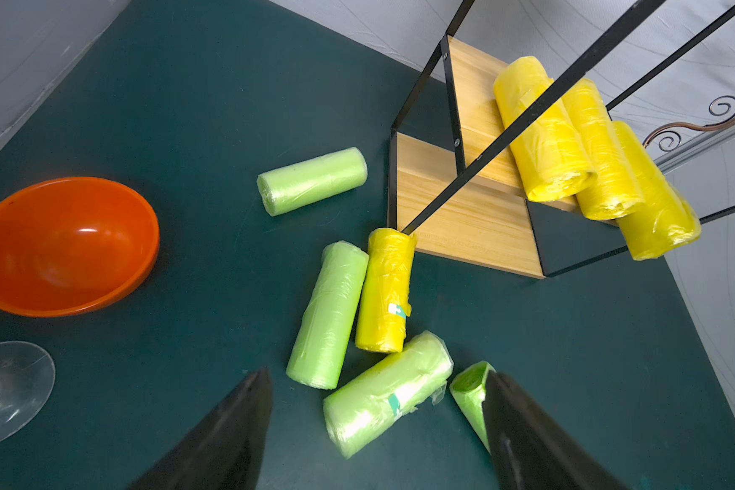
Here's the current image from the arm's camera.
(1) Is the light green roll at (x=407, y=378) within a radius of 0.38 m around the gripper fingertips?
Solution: yes
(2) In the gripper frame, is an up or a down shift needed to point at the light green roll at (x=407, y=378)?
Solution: down
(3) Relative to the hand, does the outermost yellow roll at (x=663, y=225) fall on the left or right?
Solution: right
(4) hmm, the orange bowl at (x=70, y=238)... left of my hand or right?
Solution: left
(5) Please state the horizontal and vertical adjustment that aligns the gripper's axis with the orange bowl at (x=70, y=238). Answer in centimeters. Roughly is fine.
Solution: 28 left, 4 down
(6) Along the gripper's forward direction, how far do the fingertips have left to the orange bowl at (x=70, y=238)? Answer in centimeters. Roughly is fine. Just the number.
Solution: 16
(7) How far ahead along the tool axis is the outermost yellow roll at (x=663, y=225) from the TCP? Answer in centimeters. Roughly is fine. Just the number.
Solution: 16
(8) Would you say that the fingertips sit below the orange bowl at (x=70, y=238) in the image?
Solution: yes
